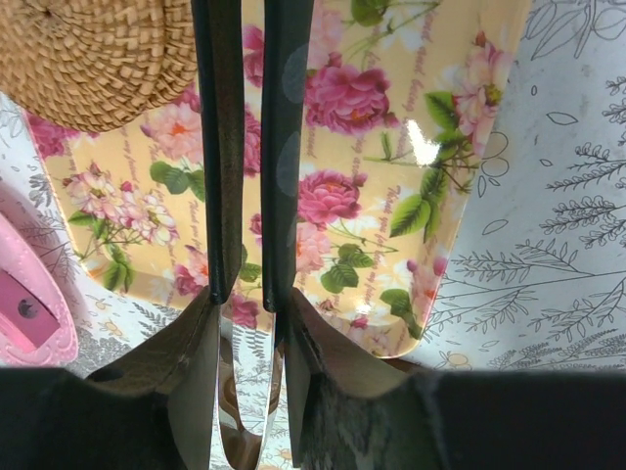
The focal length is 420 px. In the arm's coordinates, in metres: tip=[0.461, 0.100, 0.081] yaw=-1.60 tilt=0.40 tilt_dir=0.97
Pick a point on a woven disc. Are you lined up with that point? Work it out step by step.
Woven disc: pixel (69, 54)
Going straight down, the gripper lands at: (302, 193)
Gap right in the picture: about -0.103 m
Gap up in the picture: about 0.058 m
Picture right, in the arm's axes = (cos(yaw), sin(yaw)) = (cos(-1.60), sin(-1.60)) = (-0.029, -1.000)
Picture up, in the arm's axes = (-sin(yaw), cos(yaw)) = (1.000, -0.029)
Move = gap right * picture right + gap up * picture up = -0.103 * (-0.029, -1.000) + 0.058 * (1.000, -0.029) = (0.061, 0.101) m
New position = tip + move = (0.461, 0.100) + (0.061, 0.101) = (0.522, 0.201) m
Length of the move = sqrt(0.061^2 + 0.101^2) = 0.118 m
Lined up (within 0.02 m)? 0.118 >= 0.02, so no
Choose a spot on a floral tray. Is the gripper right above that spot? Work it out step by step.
Floral tray: pixel (410, 59)
Going straight down, the gripper lands at: (302, 193)
Gap right in the picture: about 0.035 m
Gap up in the picture: about 0.063 m
Picture right, in the arm's axes = (cos(yaw), sin(yaw)) = (cos(-1.60), sin(-1.60)) = (-0.029, -1.000)
Picture up, in the arm's axes = (-sin(yaw), cos(yaw)) = (1.000, -0.029)
Move = gap right * picture right + gap up * picture up = 0.035 * (-0.029, -1.000) + 0.063 * (1.000, -0.029) = (0.062, -0.037) m
New position = tip + move = (0.461, 0.100) + (0.062, -0.037) = (0.523, 0.063) m
Length of the move = sqrt(0.062^2 + (-0.037)^2) = 0.072 m
Lined up (within 0.02 m)? 0.072 >= 0.02, so no
